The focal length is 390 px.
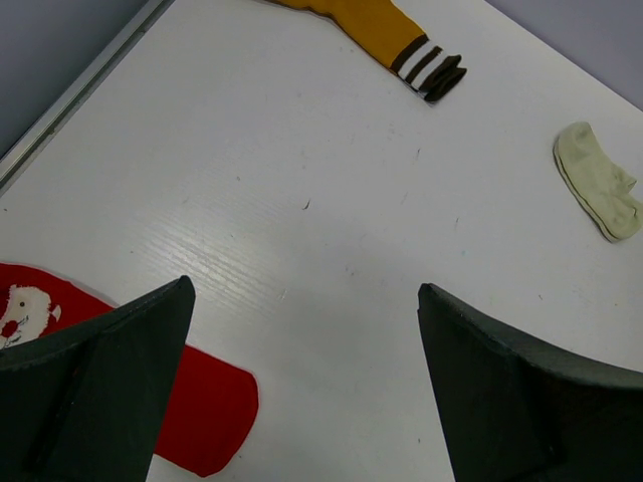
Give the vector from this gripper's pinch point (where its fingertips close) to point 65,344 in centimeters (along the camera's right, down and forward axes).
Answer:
(-4.9, 0.4, -6.6)

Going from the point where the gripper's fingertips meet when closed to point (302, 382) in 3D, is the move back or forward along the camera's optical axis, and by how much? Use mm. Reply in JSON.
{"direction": "forward", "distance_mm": 194}

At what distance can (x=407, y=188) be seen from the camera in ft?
1.37

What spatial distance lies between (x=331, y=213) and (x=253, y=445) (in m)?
0.22

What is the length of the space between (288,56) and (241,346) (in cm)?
30.2

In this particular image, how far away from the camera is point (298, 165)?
0.39 meters

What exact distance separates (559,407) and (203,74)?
409mm

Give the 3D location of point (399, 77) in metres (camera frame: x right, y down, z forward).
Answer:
(0.091, -0.190, 0.449)

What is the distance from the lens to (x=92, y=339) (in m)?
0.09

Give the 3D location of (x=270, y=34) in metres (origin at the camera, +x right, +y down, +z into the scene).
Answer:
(-0.053, -0.224, 0.419)

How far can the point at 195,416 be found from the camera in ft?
1.02

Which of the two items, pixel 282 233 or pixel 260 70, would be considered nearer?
pixel 282 233

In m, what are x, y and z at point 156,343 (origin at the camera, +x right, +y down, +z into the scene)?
(-0.049, 0.030, 0.116)

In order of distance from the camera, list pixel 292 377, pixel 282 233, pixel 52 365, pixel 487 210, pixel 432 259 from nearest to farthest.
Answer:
pixel 52 365 → pixel 292 377 → pixel 282 233 → pixel 432 259 → pixel 487 210

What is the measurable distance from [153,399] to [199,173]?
279 mm

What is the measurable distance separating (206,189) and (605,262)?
46.3cm

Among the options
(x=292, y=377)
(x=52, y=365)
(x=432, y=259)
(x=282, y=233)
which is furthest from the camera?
(x=432, y=259)

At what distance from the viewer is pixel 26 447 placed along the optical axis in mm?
67

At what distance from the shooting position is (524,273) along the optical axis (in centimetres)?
43.1

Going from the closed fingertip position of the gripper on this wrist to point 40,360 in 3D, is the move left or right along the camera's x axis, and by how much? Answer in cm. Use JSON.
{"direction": "left", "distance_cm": 4.5}

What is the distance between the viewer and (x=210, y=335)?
33.3cm

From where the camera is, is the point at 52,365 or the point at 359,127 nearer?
the point at 52,365

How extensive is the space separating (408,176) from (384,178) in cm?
2.9

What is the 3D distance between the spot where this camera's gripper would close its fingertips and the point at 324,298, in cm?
21.9

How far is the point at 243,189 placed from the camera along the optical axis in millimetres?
371

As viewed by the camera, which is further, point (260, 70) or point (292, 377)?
point (260, 70)

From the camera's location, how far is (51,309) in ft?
0.98
